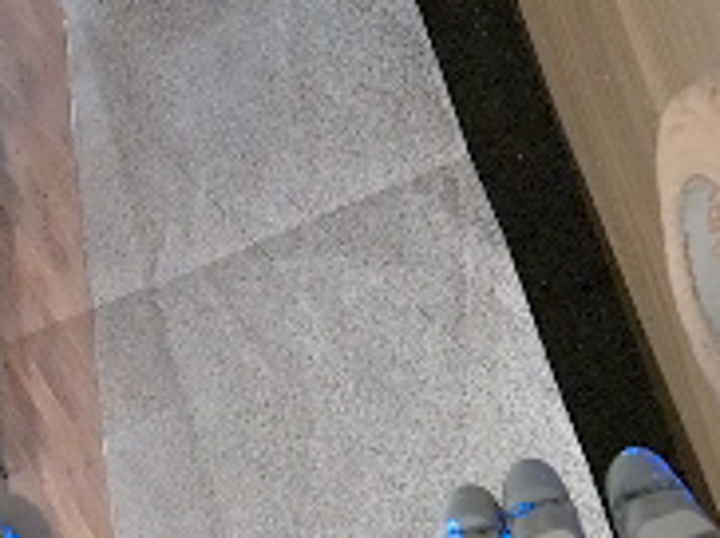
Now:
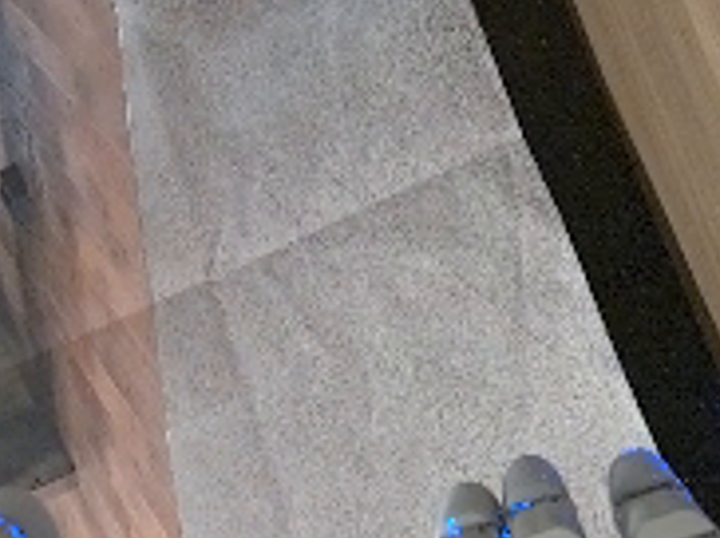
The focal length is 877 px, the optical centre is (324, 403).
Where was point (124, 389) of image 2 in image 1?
[60, 395]
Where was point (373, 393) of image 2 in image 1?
[313, 407]
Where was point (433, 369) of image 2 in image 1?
[373, 385]
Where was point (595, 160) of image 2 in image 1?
[541, 180]
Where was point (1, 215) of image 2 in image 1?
out of view
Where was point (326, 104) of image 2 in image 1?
[274, 112]
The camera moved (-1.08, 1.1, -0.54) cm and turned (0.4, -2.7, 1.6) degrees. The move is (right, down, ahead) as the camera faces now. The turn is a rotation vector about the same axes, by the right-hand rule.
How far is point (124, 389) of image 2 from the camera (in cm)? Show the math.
Same point in image 1: (60, 395)
Lens distortion: small
Corrected for the turn = (60, 395) rotated by (-0.4, 2.7, -1.6) degrees = (104, 408)
Shift in x = 104 - 124 = -20 px
Pixels from centre = 104 - 324 = -220 px
Depth = (focal length × move right - pixels from centre × move ahead) / shift = (877 × (-1.08) - (-220) × (-0.54)) / (-20) = (-947.16 - 118.8) / (-20) = -1065.96 / (-20) = 53.3 cm
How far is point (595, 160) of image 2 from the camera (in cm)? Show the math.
Same point in image 1: (541, 180)
Lens distortion: small, but non-square pixels can throw off triangulation
Estimated depth ≈ 51.6 cm
